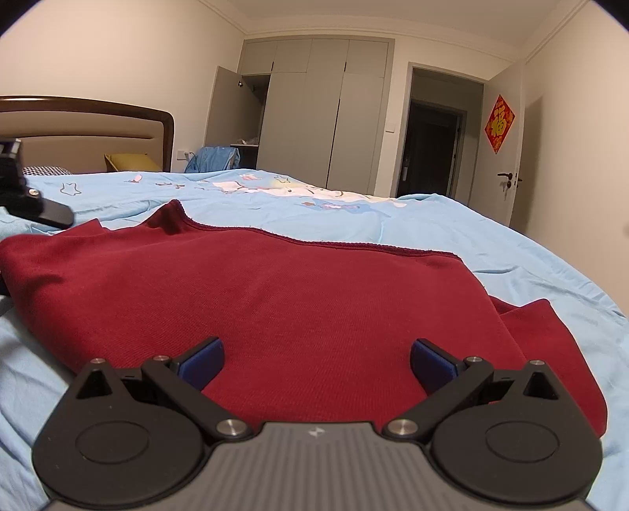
Query: Looking at this photo, what's the depth of point x=331, y=62?
Result: approx. 250cm
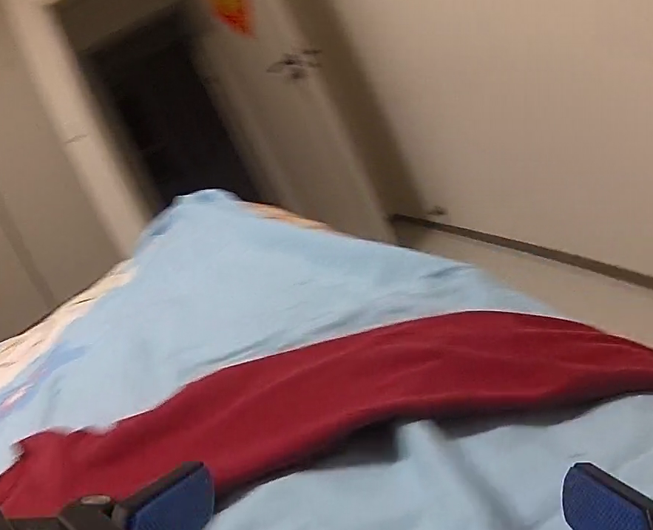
Query: Looking at this photo, what's the depth of point x=418, y=157?
Result: approx. 233cm
